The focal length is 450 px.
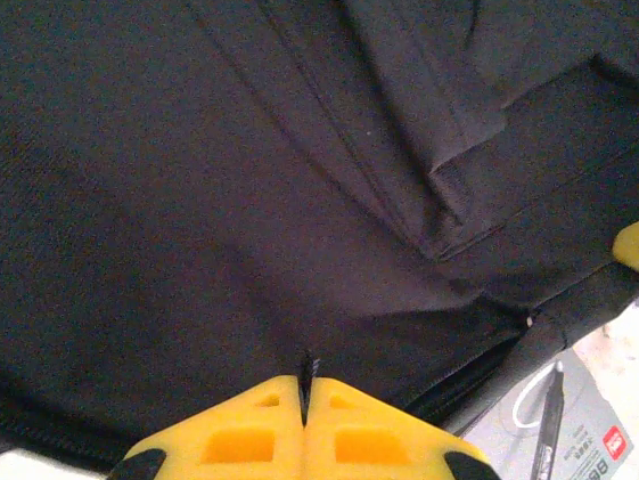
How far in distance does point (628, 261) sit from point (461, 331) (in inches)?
3.20

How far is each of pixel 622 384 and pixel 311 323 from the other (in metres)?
0.290

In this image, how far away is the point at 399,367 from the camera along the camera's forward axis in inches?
8.07

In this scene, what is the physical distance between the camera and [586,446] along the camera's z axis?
0.899ft

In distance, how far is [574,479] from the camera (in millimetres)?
266

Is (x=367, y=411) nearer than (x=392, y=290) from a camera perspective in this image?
Yes

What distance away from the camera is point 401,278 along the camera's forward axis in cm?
20.5

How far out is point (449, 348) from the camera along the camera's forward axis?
0.696 ft

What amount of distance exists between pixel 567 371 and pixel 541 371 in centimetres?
2.1

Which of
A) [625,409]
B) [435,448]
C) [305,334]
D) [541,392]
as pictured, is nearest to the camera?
[435,448]

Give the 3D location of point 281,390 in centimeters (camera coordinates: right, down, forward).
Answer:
(-0.7, 2.8, 8.4)

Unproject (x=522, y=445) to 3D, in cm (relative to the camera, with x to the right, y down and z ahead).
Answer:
(11.6, 11.7, 25.8)

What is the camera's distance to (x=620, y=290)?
0.696ft

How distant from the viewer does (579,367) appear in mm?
289

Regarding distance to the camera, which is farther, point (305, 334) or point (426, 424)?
point (305, 334)

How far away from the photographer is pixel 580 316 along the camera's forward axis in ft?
0.689

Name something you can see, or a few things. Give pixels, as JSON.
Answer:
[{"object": "bag", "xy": [229, 168]}]

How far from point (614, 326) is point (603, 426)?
10.5 cm
